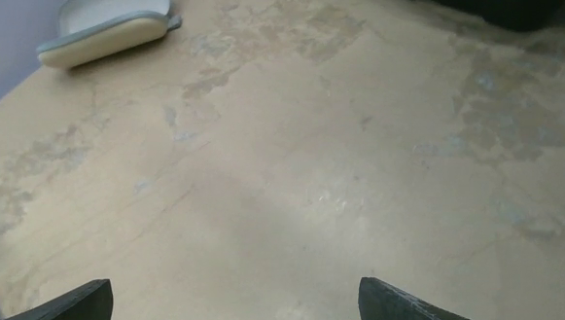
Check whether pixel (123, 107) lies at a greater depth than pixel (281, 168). Yes.
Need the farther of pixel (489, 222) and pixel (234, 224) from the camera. Pixel (234, 224).
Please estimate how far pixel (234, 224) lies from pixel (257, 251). 1.4 inches.
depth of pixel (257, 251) 13.8 inches.
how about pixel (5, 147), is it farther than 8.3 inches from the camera Yes.
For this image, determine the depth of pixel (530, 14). 15.8 inches.
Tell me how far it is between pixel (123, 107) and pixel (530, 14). 17.1 inches.
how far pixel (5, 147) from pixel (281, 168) 15.2 inches.
